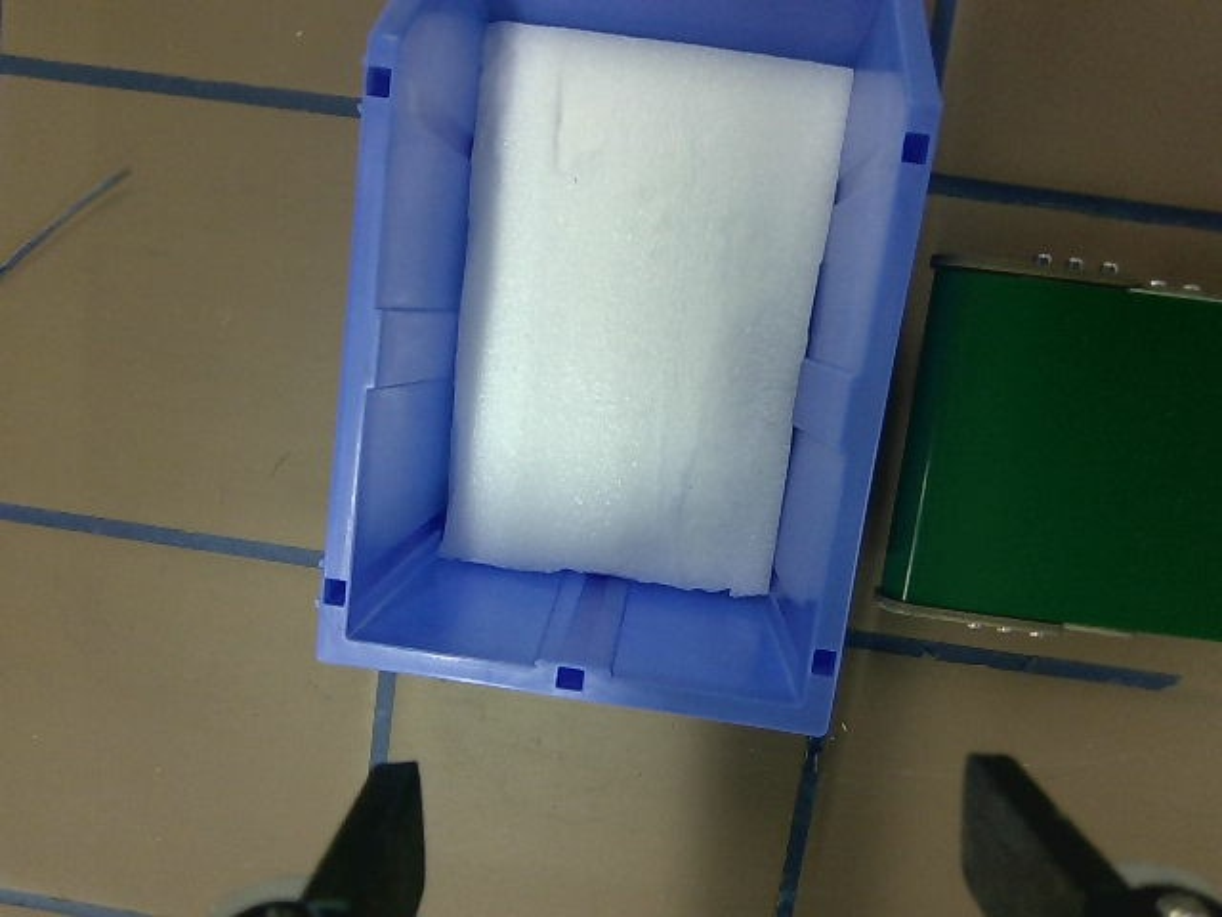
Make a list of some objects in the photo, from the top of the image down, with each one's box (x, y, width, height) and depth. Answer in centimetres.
1. blue plastic bin: [319, 0, 620, 734]; 38.2 cm
2. white foam sheet: [441, 23, 411, 571]; 42.1 cm

